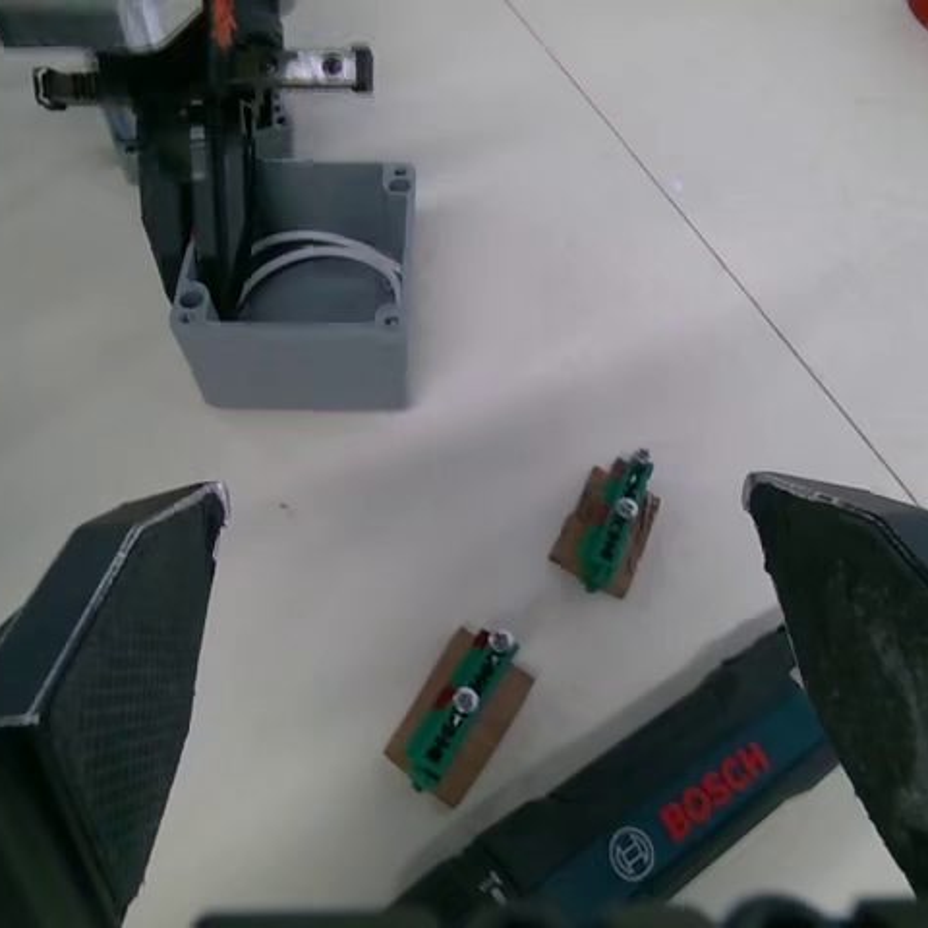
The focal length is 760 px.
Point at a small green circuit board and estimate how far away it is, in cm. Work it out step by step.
Position in the image: (457, 710)
Endpoints: (412, 781), (505, 632)
Size in pixels = √((505 − 412)² + (781 − 632)²) = 176 px
Physical size ≈ 4.8 cm
Depth = focal length × physical size ÷ size in pixels = 760 × 4.8 ÷ 176 = 20.7 cm
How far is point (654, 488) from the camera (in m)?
0.258
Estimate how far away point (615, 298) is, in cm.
29.9
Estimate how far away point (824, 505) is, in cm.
8.5
